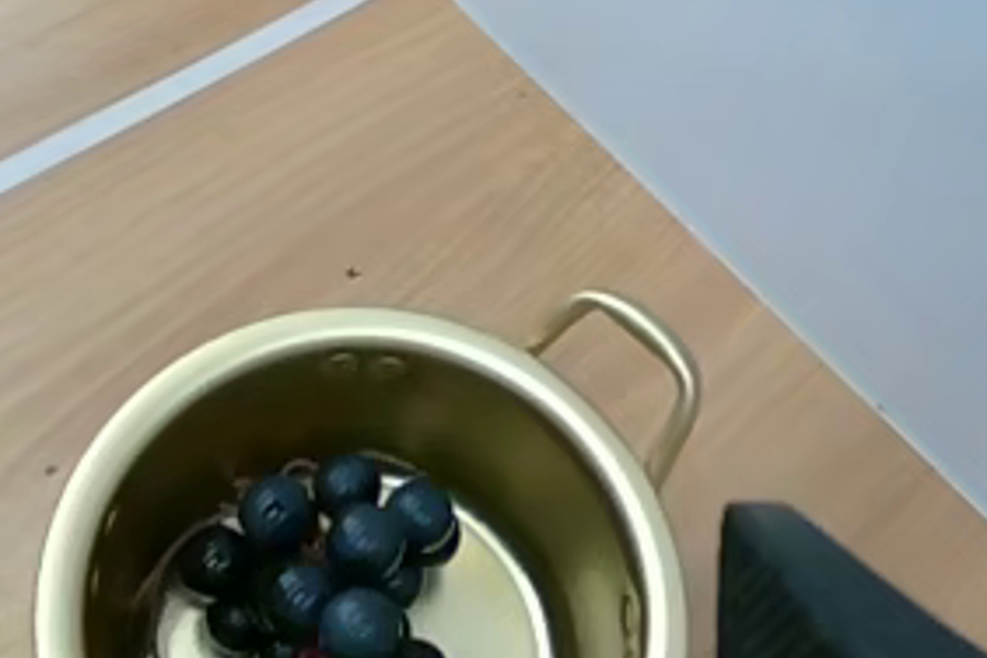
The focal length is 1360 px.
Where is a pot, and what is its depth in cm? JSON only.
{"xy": [561, 593], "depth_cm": 40.4}
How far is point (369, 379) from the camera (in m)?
0.402
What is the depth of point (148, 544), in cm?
38.3
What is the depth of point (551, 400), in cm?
38.9
